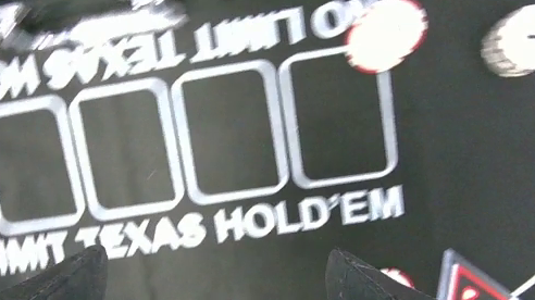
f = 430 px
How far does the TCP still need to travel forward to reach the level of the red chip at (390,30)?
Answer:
193 mm
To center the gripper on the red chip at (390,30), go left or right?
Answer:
right
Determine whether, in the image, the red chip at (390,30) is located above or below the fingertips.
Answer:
above
